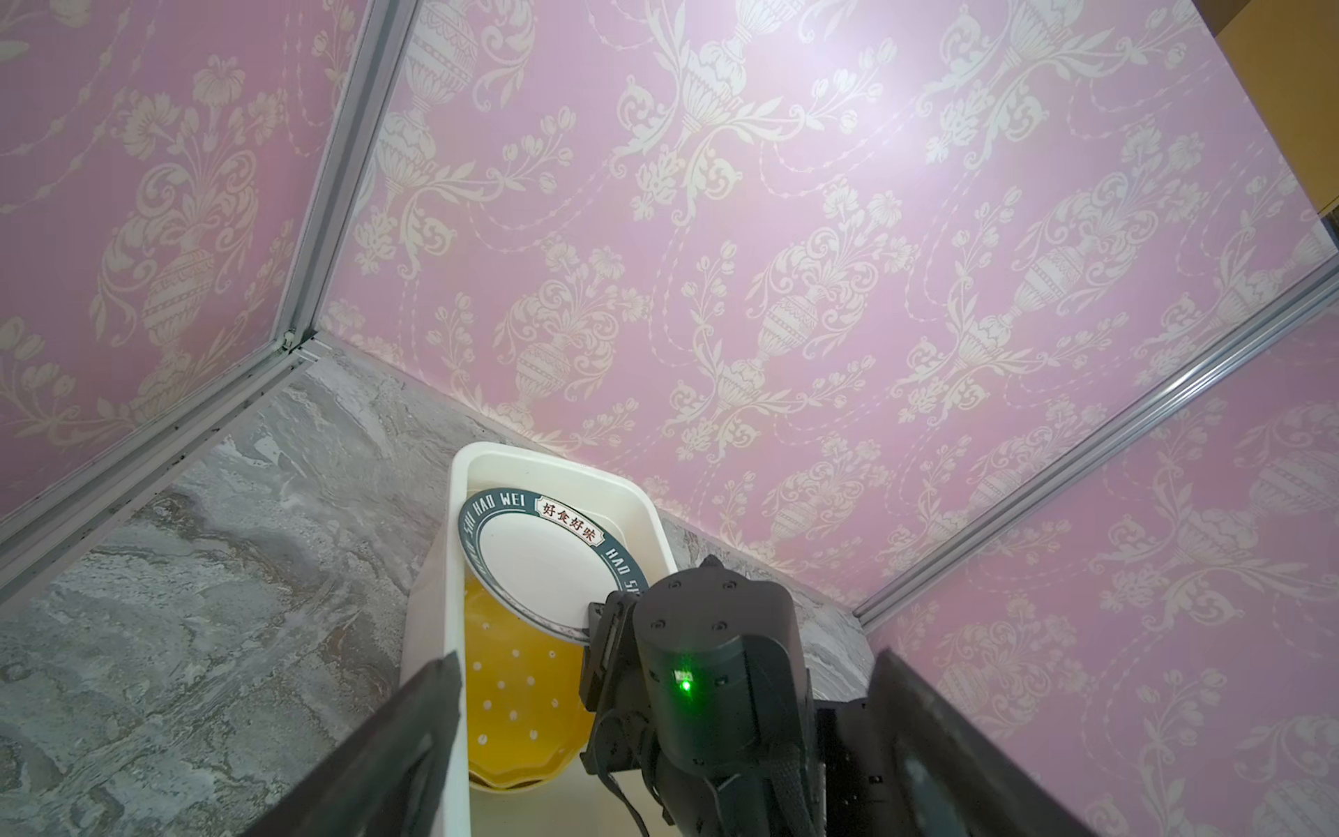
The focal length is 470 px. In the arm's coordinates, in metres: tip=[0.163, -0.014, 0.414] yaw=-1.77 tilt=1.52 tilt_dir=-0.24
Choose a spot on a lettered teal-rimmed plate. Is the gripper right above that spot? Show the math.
Lettered teal-rimmed plate: pixel (546, 559)
Spot straight below the gripper: below the picture
Gap right in the picture ~ 0.050 m
Gap up in the picture ~ 0.234 m
Picture right, in the arm's axes = (cos(yaw), sin(yaw)) = (cos(-1.77), sin(-1.77)) = (-0.198, -0.980)
Picture up, in the arm's axes = (-sin(yaw), cos(yaw)) = (0.980, -0.198)
Move = gap right * picture right + gap up * picture up = 0.050 * (-0.198, -0.980) + 0.234 * (0.980, -0.198) = (0.219, -0.095) m
New position = tip + move = (0.163, -0.014) + (0.219, -0.095) = (0.382, -0.109) m
Distance to move = sqrt(0.219**2 + (-0.095)**2) = 0.239 m
Lined up (within 0.02 m)? 0.239 >= 0.02, so no
